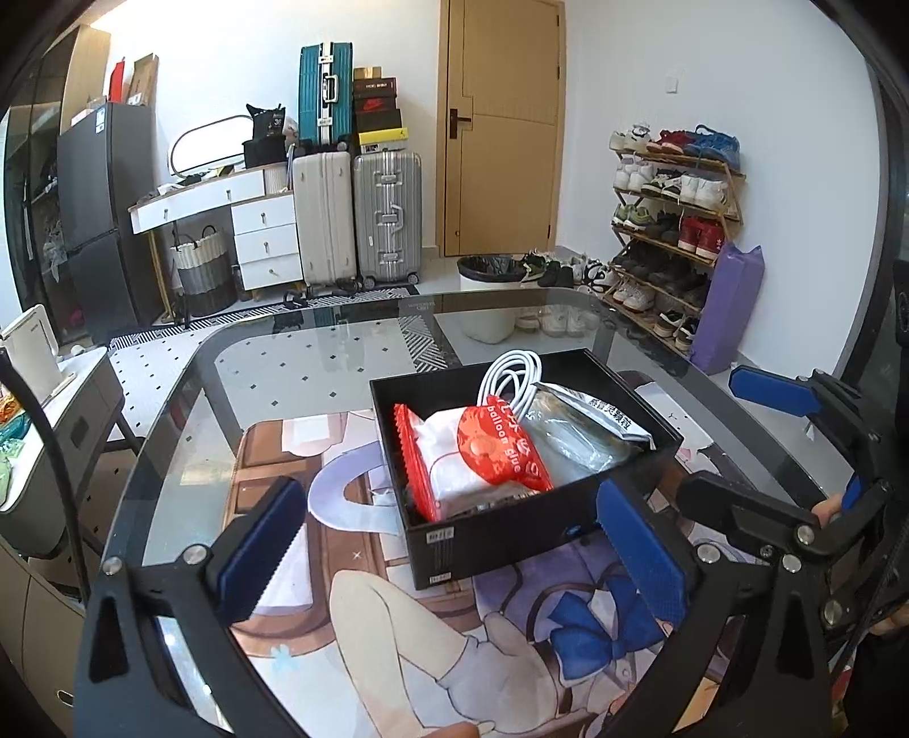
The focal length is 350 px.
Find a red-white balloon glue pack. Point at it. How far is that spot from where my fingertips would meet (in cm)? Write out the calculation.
Where the fingertips would meet: at (452, 468), depth ≈ 13.1 cm
Red-white balloon glue pack: at (483, 455), depth ≈ 15.6 cm
Ahead = object depth − fingertip depth = 15.6 − 13.1 = 2.5 cm
Right of the fingertips ≈ 1.4 cm
Down from the fingertips ≈ 0.1 cm
Distance = √(ahead² + right² + down²) = √(2.5² + 1.4² + 0.1²) = 2.9 cm
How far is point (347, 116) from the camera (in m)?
1.309
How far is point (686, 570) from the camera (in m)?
0.056
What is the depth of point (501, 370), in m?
0.230
